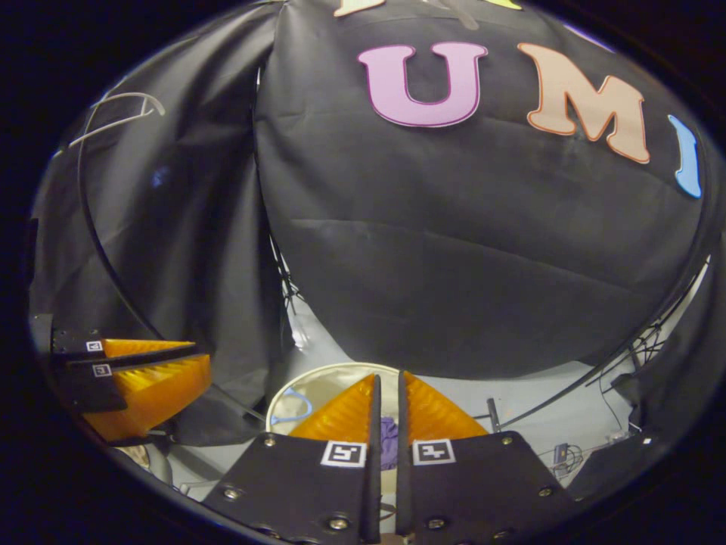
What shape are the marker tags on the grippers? Square
Please report the distance between the lens and the surface at (374,144). Measure in centimeters. Reply in plain English. Roughly 51.2cm.
Estimate the camera's range to the surface at (362,404). Measure in centimeters. Reply in plain English. That's 10.0cm.
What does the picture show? A fisheye view past a gripper with orange fingers shows a second similar gripper on the left, a round pale container, and a dark backdrop with big colourful letters on it.
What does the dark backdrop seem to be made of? It seems to be made of black fabric or similar sheeting.
If I'm looking through this camera, how far away is the pale floor near (560,409), in centimeters? Reply in plain English. Its depth is about 55.3cm.
